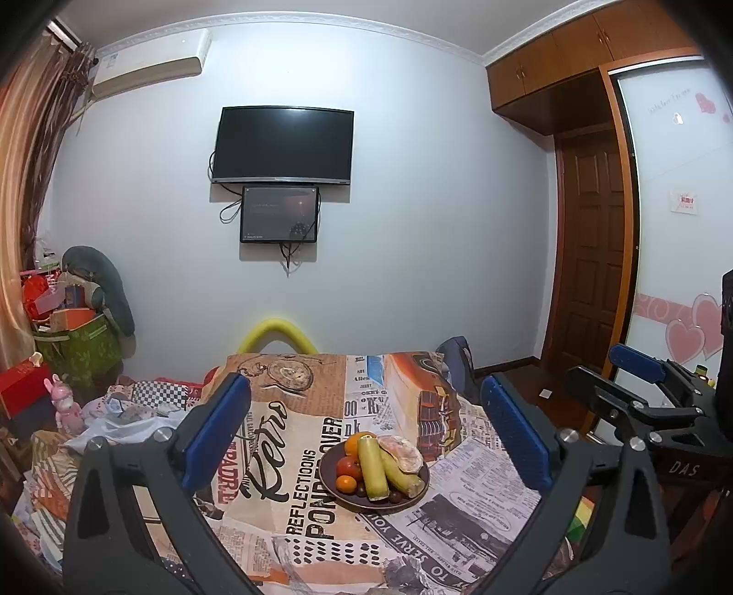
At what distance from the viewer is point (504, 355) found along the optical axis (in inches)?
81.00

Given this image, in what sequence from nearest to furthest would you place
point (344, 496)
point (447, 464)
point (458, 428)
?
1. point (344, 496)
2. point (447, 464)
3. point (458, 428)

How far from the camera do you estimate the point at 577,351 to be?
1.716 m

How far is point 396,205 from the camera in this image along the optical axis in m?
1.563

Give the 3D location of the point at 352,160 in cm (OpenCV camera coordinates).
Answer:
(-7.8, -74.9, 144.5)

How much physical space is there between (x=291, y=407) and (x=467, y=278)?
1.499 m

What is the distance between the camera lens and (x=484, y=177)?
170.5 centimetres

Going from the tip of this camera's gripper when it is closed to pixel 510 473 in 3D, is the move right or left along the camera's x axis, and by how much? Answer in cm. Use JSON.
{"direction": "right", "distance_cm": 27.7}

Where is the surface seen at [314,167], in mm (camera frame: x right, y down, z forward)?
(-269, -655, 1328)

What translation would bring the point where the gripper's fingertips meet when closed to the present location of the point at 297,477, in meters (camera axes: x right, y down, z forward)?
(-0.122, 0.286, 0.278)

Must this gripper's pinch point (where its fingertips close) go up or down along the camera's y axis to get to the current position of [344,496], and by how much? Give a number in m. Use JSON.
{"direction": "down", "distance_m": 0.285}

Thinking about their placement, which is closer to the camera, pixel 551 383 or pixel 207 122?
pixel 207 122

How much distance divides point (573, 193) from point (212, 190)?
2.490 m

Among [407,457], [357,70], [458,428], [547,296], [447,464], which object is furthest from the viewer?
[547,296]

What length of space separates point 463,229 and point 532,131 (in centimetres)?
122.3

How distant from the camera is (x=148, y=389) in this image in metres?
0.730

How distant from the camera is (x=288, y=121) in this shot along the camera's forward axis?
4.057ft

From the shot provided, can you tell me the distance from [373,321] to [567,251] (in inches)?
64.66

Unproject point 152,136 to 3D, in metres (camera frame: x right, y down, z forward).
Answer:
(-1.224, -0.907, 1.063)

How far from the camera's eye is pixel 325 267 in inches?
59.61

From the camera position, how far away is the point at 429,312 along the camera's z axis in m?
1.753

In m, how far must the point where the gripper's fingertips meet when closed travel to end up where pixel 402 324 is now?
1.603

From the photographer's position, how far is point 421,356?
897 mm

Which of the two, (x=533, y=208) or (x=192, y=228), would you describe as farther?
(x=533, y=208)

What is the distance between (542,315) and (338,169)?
1.988 meters

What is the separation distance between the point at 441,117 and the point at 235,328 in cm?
181.3
